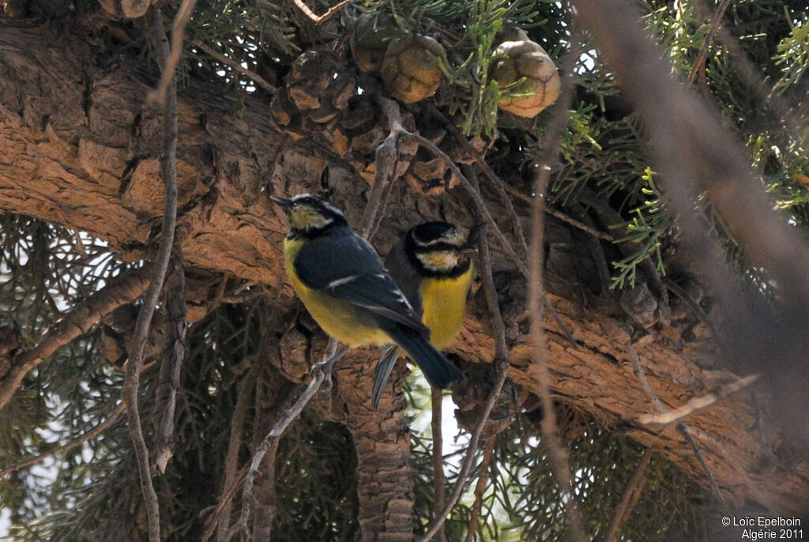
Input: how long the bird located at <352, 287> in real life
Output: 0.107m.
